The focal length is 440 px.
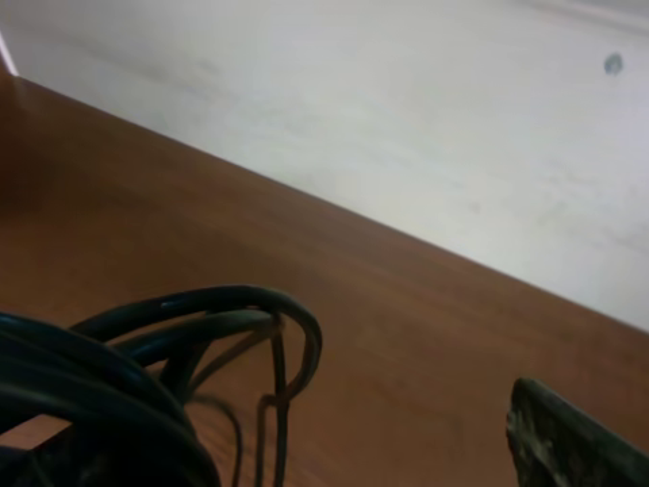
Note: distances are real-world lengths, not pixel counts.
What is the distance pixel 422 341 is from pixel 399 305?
6.2 cm

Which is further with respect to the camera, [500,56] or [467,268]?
[467,268]

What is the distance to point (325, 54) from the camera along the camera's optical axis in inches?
22.69

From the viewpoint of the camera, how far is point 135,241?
660 mm

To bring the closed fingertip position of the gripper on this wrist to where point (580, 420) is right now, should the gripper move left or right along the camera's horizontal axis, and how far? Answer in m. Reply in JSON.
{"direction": "right", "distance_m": 0.036}

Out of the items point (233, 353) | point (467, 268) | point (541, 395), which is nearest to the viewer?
point (541, 395)

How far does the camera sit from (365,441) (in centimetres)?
48.0

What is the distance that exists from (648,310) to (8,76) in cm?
124.6

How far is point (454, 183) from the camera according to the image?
601 mm

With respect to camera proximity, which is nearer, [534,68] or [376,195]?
[534,68]

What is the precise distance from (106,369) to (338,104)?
58.3 centimetres

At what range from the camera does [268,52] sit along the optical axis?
619 mm

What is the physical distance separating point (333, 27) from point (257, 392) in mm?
452

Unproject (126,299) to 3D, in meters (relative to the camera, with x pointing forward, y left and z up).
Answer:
(0.589, 0.257, -0.073)

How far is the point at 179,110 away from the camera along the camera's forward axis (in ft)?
2.578

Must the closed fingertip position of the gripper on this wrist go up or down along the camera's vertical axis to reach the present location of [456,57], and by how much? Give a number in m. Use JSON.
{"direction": "up", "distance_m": 0.249}

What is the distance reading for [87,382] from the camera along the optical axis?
7.3cm

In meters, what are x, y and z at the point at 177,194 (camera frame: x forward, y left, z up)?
(0.737, 0.239, 0.081)

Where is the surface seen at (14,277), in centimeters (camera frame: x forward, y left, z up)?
(60.1, 40.6, -4.5)

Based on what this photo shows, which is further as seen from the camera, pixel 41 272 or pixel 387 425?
pixel 41 272

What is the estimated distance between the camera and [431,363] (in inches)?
21.63

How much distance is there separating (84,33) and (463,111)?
0.666m

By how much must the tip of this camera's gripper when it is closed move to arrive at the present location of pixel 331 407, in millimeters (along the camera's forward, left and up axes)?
(410, -3, -154)

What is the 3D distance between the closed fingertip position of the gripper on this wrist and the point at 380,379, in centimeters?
46.0

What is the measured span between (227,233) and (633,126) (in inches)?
21.46

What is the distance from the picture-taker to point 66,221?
26.74 inches

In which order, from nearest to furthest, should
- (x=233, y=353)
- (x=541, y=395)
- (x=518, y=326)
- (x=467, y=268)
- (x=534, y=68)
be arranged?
1. (x=541, y=395)
2. (x=534, y=68)
3. (x=233, y=353)
4. (x=518, y=326)
5. (x=467, y=268)
